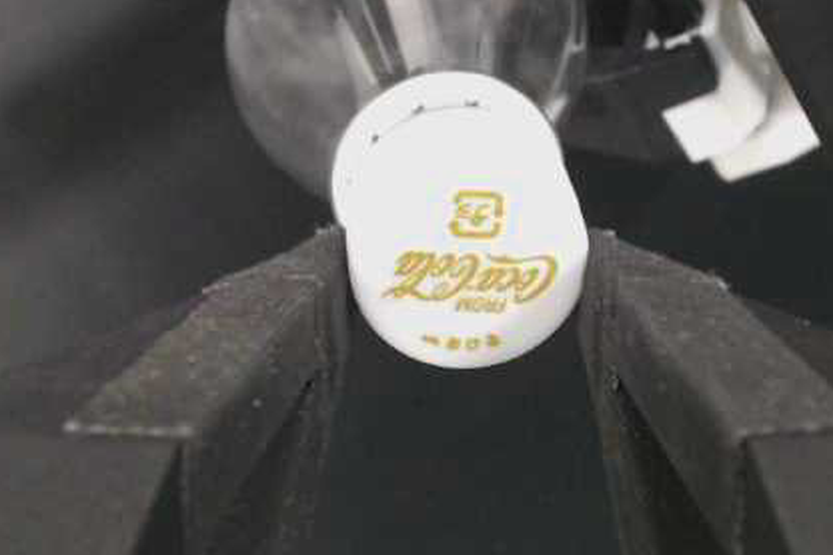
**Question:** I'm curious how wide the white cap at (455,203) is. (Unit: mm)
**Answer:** My estimate is 28 millimetres.

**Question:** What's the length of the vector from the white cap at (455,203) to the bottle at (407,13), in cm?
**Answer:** About 7.0 centimetres.

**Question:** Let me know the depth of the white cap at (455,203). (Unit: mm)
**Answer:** 156 millimetres from the camera.

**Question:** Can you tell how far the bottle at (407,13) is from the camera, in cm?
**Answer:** Roughly 21.7 centimetres from the viewpoint.

